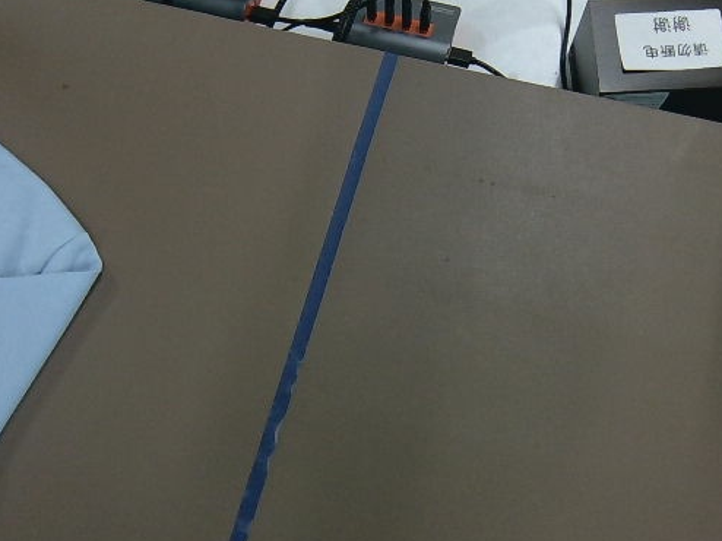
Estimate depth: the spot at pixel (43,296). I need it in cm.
44.4cm
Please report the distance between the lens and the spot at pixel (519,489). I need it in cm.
38.9cm
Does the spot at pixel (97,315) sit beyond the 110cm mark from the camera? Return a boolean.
false
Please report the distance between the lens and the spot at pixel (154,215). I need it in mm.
457mm
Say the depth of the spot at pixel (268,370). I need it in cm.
42.1cm
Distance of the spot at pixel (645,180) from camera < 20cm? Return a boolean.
false
